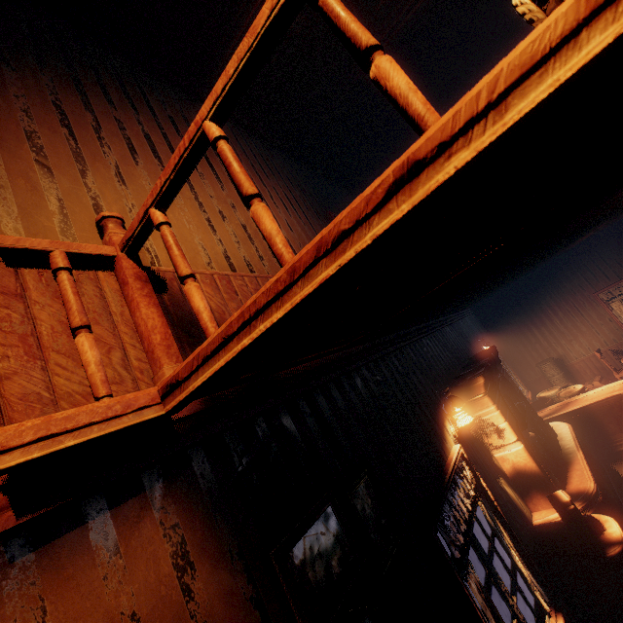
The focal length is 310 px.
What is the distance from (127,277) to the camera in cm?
164

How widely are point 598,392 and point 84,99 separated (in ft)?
31.8

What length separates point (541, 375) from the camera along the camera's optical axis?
10.6 m

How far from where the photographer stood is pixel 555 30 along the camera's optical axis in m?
0.55

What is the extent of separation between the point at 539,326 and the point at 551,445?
6330mm

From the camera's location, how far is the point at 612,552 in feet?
10.3

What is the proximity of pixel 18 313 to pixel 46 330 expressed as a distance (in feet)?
0.38

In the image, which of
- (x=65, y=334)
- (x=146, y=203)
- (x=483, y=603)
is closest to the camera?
(x=65, y=334)

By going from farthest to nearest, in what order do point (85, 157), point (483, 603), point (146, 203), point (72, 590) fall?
point (483, 603), point (85, 157), point (146, 203), point (72, 590)

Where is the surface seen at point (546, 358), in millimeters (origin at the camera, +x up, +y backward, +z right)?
(-1572, -10375, 7830)

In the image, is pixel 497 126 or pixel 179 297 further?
pixel 179 297

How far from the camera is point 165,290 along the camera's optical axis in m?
1.90

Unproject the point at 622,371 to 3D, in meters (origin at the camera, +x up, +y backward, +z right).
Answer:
(-1.60, -8.34, 8.32)

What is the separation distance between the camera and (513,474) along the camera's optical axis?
4.41 m

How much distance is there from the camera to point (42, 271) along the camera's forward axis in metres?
1.45

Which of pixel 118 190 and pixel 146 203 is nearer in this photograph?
pixel 146 203

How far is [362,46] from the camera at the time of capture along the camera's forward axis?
2.95 feet

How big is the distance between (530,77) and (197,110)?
14.2ft

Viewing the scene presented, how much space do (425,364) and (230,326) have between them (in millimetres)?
4175

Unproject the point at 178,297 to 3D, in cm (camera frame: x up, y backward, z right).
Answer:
(9, -194, -83)

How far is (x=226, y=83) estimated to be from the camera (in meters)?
1.20

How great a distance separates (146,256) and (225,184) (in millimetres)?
1662

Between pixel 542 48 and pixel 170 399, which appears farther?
pixel 170 399
